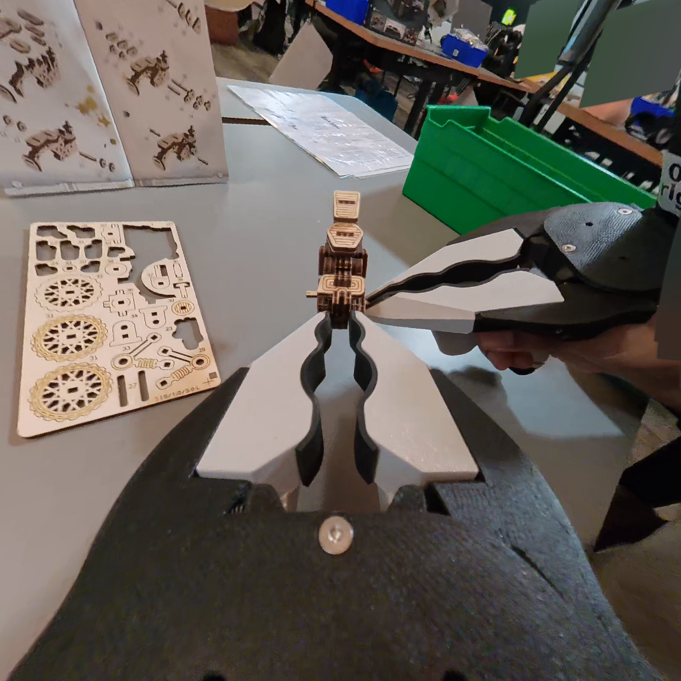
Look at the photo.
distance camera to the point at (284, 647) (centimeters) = 3.9
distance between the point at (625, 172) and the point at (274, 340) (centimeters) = 173.0
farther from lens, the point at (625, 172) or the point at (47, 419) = point at (625, 172)
